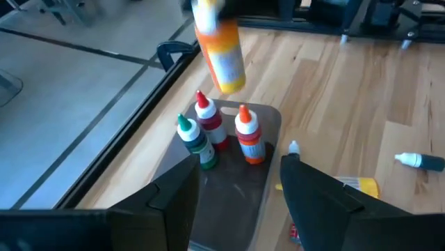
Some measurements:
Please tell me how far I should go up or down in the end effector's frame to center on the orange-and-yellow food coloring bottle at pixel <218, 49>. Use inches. Up: 2.1 inches
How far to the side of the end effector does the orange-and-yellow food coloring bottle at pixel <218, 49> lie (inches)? Left: 0.6 inches
